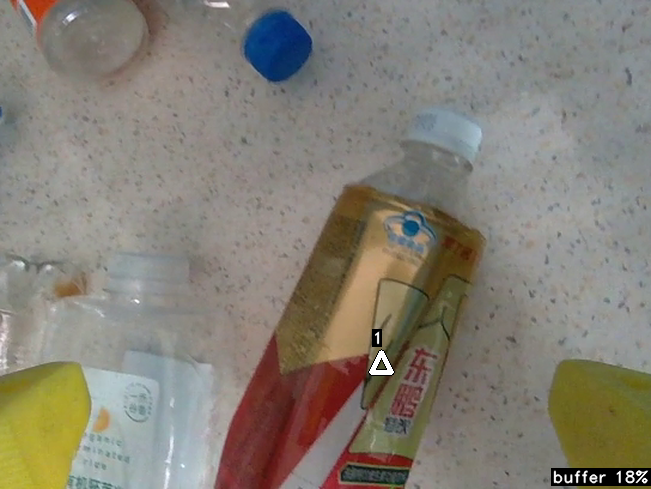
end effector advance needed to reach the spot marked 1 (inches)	2.2
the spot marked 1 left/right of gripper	right
